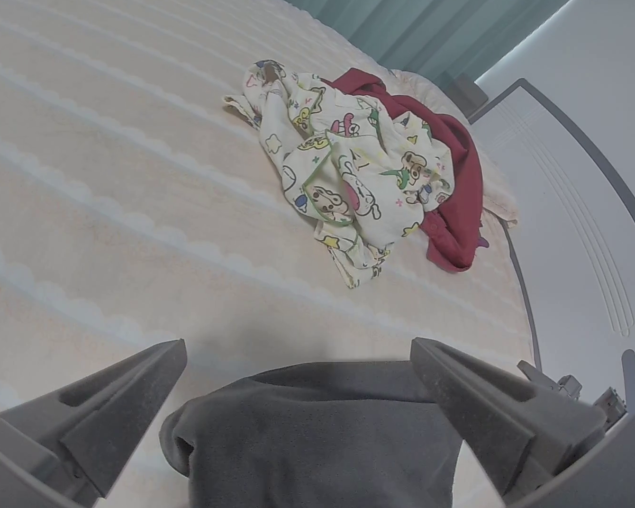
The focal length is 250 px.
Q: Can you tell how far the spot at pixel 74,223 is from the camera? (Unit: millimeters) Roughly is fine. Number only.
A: 128
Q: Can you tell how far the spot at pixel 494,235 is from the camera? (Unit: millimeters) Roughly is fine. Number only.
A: 704
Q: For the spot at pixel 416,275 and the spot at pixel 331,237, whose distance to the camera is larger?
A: spot at pixel 416,275
